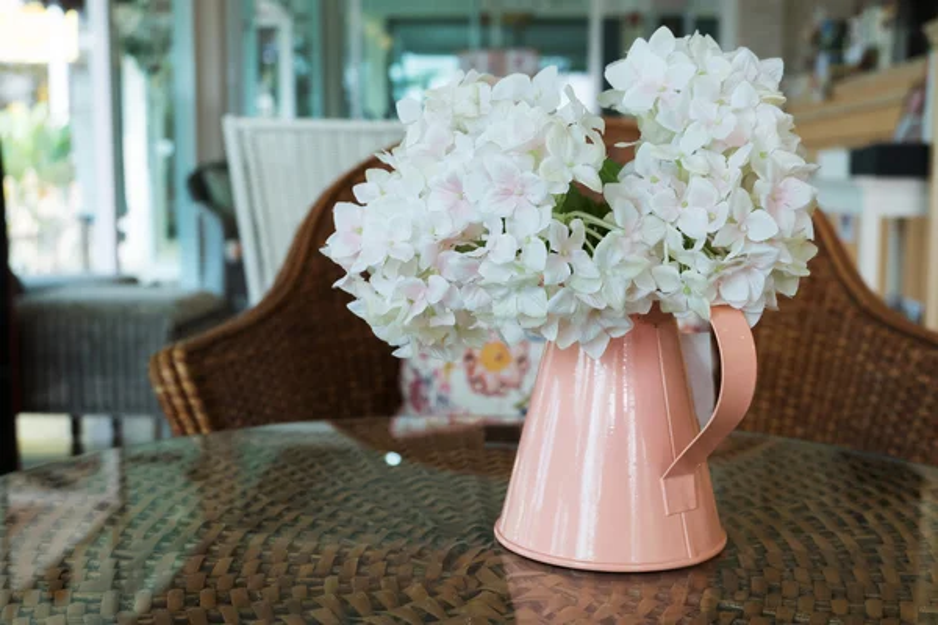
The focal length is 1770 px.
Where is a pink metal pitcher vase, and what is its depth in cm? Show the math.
Location: (624, 453)
Endpoints: (549, 563), (727, 307)
Size in the image = sqrt((727 - 549)**2 + (563 - 307)**2) = 312 px
Actual size ~ 23.2 cm
Distance from the camera = focal length * actual size / size in the image = 1770 * 23.2 / 312 = 131.6 cm
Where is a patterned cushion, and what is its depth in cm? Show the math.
Location: (516, 375)
Endpoints: (400, 391), (710, 363)
Size in the image = sqrt((710 - 400)**2 + (391 - 363)**2) = 311 px
Actual size ~ 38.9 cm
Distance from the camera = focal length * actual size / size in the image = 1770 * 38.9 / 311 = 221.4 cm
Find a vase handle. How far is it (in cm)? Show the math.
Location: (724, 407)
Endpoints: (676, 513), (744, 316)
Size in the image = sqrt((744 - 676)**2 + (513 - 316)**2) = 208 px
Actual size ~ 15.0 cm
Distance from the camera = focal length * actual size / size in the image = 1770 * 15.0 / 208 = 127.6 cm
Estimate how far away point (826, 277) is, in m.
2.029
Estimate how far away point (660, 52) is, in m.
1.262
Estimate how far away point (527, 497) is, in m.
1.336
